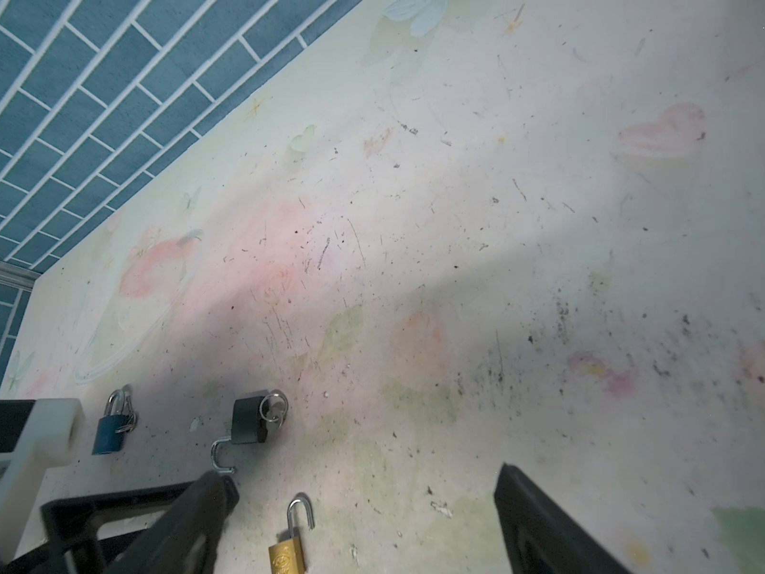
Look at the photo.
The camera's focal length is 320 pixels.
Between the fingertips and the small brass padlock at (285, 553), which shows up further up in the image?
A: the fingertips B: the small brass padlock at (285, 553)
A: the fingertips

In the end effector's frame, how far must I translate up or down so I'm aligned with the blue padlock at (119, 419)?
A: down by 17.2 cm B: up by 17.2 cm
A: down by 17.2 cm

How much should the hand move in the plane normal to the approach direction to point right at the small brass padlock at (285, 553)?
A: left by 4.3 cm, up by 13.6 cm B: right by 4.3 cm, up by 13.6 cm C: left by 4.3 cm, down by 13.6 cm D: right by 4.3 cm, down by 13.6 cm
C: left by 4.3 cm, down by 13.6 cm

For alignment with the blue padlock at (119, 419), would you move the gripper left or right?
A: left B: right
A: left

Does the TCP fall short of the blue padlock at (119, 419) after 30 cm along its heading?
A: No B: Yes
A: No

